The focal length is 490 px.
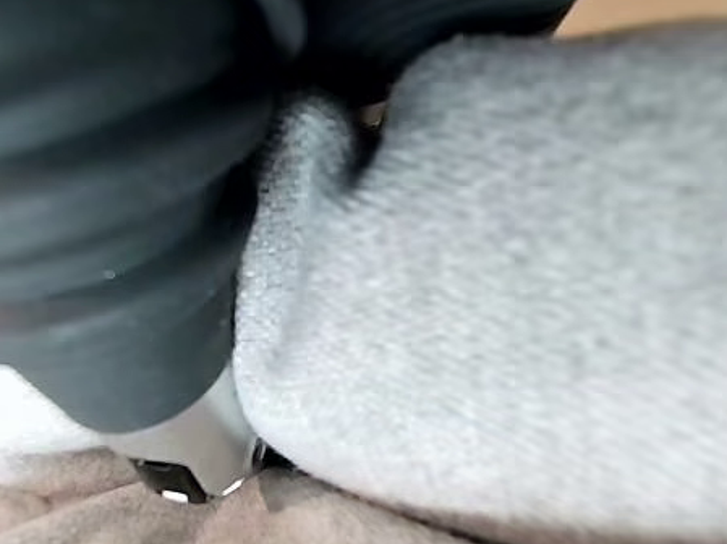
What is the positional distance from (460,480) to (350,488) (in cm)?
1.9

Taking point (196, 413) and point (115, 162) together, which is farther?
point (196, 413)

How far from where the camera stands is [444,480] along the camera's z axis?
0.073 metres

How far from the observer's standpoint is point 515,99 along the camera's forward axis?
6.4 cm

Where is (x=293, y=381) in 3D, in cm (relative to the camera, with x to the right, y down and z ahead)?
(-1.1, 1.7, 7.7)

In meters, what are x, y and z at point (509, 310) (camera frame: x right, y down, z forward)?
(0.018, 0.005, 0.066)

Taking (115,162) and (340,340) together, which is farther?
(340,340)

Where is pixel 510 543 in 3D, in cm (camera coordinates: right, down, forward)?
(2.1, 3.9, 7.3)

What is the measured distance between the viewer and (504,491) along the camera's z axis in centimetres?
7.0

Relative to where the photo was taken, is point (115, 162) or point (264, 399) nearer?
point (115, 162)

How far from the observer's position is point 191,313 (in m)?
0.065

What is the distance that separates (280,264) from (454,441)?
36mm

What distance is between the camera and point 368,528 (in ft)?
0.254

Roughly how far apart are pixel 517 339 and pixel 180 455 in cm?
5.9

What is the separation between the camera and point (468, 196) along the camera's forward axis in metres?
0.067

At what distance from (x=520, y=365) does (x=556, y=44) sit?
0.040m

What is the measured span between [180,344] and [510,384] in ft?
0.149

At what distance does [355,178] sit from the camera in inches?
2.83

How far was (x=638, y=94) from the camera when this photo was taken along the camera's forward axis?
6.0 centimetres

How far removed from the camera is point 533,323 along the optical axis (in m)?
0.066
